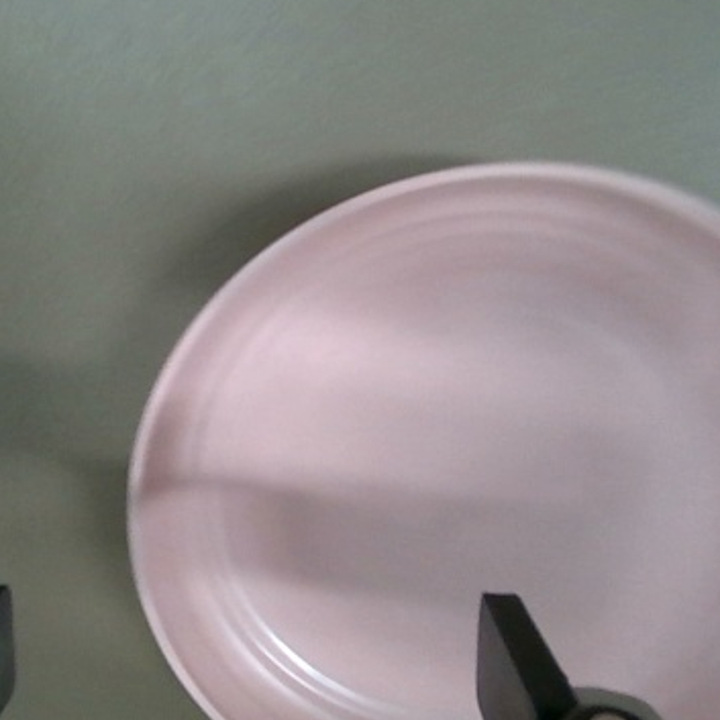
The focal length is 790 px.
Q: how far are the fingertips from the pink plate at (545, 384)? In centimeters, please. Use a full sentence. The distance separating the pink plate at (545, 384) from the fingertips is 11.3 centimeters.
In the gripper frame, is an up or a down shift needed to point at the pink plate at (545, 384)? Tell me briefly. Move up.
